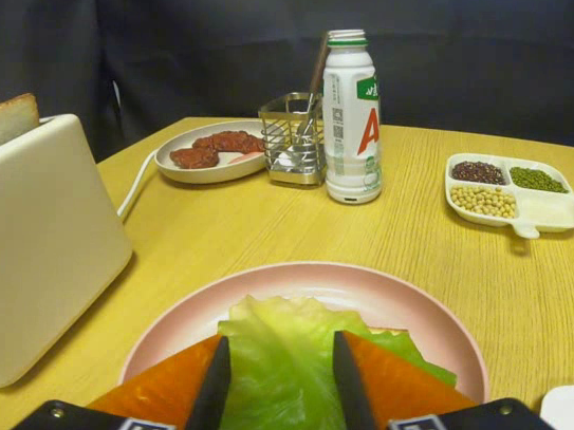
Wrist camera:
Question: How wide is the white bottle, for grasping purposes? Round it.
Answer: around 5 cm

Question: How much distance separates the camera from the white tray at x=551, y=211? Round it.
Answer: around 28 cm

